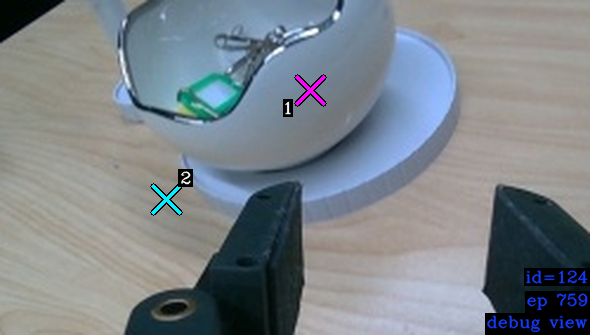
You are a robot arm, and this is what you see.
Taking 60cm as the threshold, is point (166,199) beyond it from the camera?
No

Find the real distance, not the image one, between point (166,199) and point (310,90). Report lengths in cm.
13.4

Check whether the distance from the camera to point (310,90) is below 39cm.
Yes

